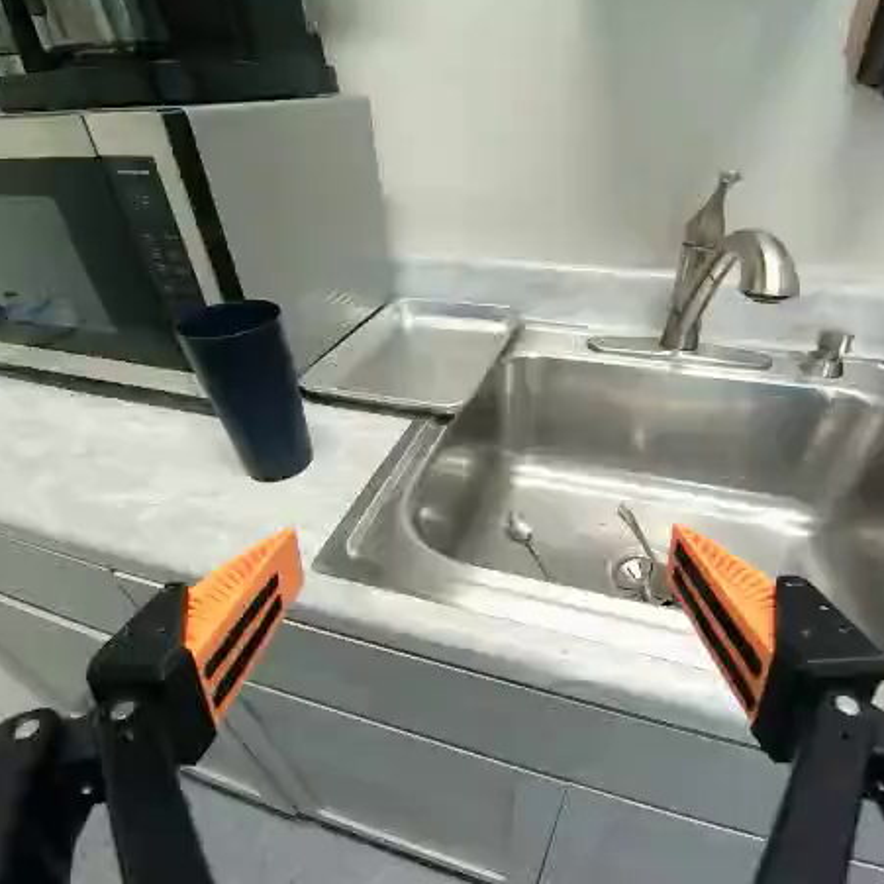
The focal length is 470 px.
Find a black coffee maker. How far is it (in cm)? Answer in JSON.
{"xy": [81, 26], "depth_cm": 48.6}
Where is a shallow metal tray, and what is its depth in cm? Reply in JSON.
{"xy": [420, 355], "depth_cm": 70.9}
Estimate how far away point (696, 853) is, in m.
0.470
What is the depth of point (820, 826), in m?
0.082
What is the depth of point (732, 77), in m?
0.593
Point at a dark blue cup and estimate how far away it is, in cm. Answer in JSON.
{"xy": [234, 343], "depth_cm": 39.1}
